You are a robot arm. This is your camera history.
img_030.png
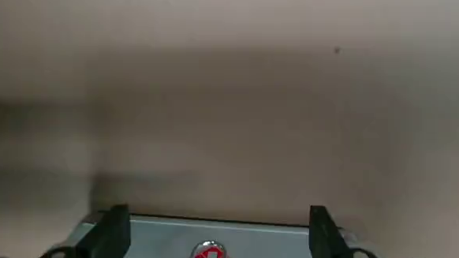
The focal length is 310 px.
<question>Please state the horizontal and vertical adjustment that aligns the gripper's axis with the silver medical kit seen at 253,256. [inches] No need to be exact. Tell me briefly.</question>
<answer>Roughly 1 inch to the right and 3 inches down.</answer>
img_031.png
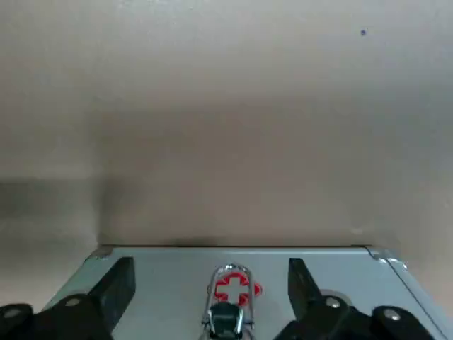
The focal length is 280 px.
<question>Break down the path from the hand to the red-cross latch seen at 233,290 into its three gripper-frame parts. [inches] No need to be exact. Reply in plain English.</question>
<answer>0 inches to the right, 1 inch down and 1 inch forward, gripper frame.</answer>
